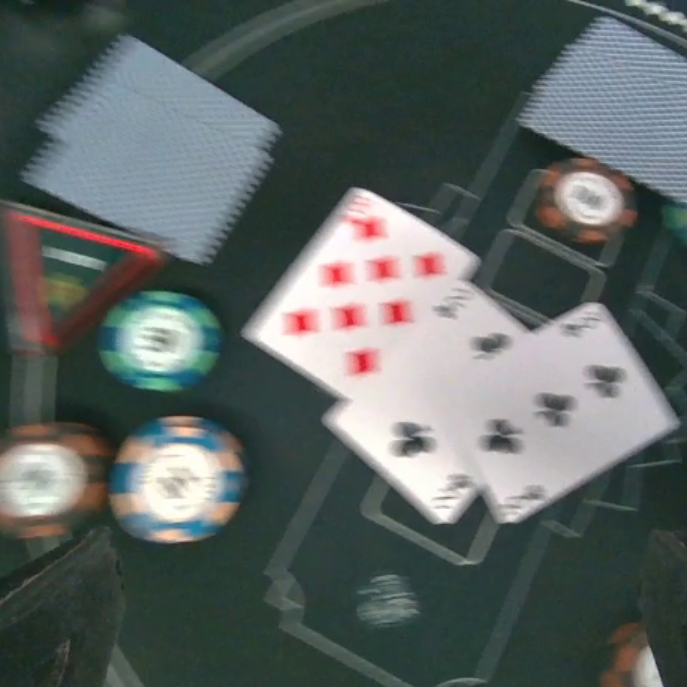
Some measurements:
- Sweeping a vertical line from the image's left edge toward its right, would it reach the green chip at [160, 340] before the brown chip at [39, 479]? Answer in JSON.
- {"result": "no"}
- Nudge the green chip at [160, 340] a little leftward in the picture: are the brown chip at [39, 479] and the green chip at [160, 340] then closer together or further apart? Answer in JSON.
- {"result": "closer together"}
